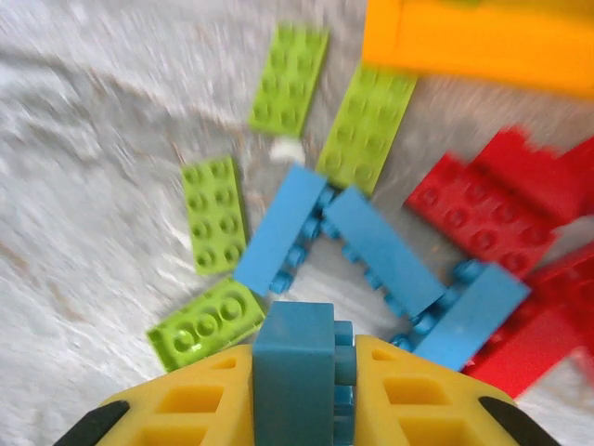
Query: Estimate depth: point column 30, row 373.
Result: 22.4 cm
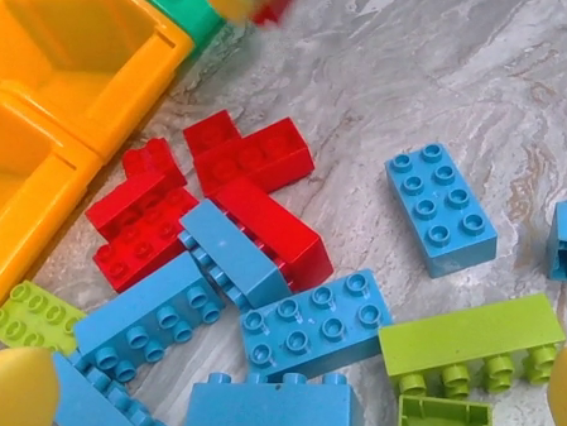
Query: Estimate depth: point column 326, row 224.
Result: 26.9 cm
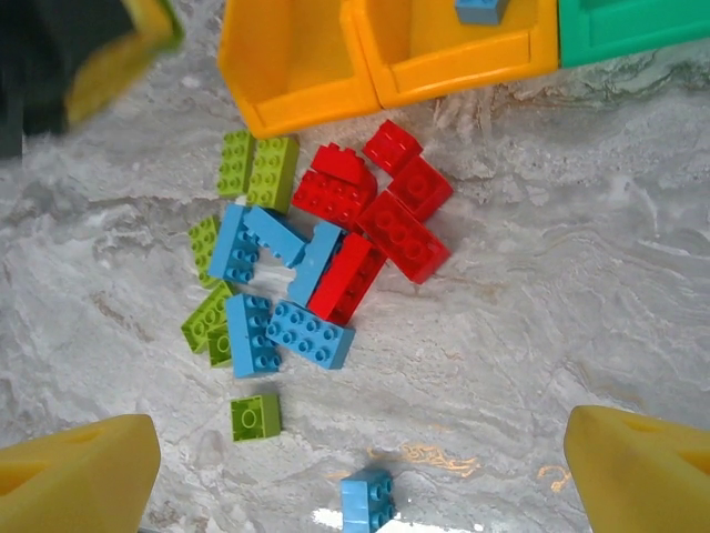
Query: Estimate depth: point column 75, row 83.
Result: 17.2 cm
